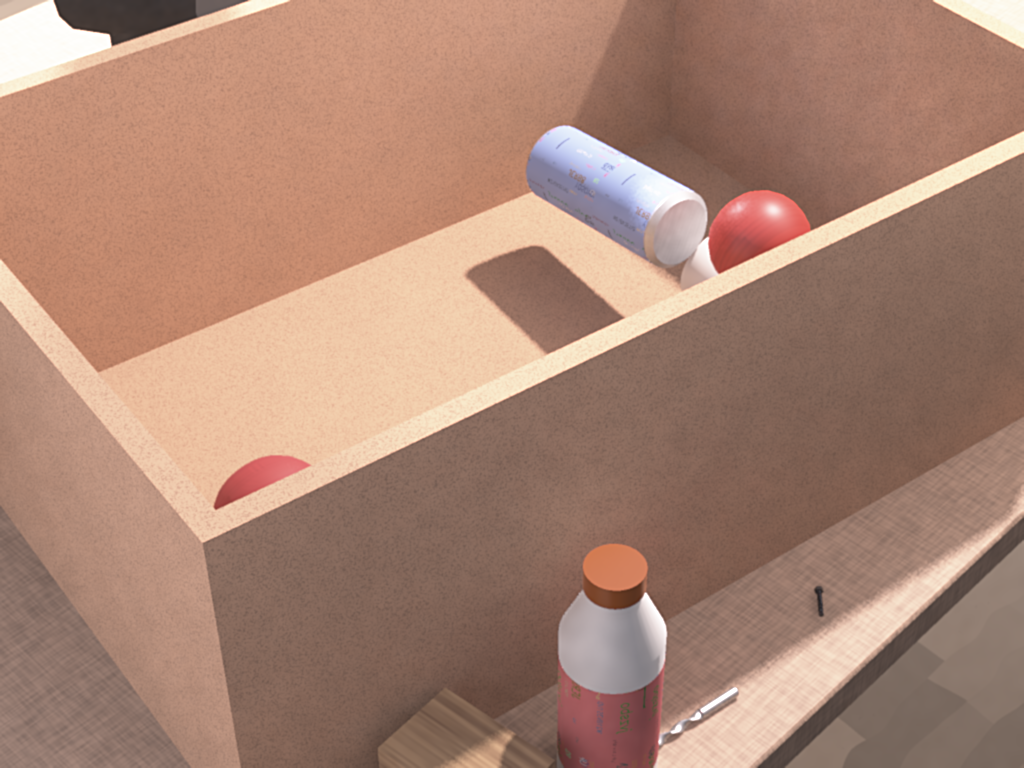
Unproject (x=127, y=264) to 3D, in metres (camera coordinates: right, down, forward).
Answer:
(-0.245, -0.076, 1.143)

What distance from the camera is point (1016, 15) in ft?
5.04

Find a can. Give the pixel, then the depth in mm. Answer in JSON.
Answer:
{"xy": [617, 196], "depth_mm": 1157}

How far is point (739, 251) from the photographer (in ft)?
3.54

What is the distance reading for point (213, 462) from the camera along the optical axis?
1.11 m

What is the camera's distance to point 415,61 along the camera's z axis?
119.7cm

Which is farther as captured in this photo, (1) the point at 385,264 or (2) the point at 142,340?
(1) the point at 385,264

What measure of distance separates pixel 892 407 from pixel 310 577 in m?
0.39

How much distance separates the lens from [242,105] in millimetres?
1130

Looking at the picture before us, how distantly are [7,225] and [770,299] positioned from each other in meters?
0.47

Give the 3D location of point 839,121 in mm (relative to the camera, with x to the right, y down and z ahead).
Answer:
(222, -178, 1218)

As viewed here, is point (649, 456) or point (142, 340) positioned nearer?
point (649, 456)

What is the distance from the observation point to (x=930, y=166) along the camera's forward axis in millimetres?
1162

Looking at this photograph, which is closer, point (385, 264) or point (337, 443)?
point (337, 443)

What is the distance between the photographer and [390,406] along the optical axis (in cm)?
114.7

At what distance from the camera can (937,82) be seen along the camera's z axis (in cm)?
112.7

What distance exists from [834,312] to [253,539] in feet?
1.14

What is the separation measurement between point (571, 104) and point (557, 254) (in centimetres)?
11.8
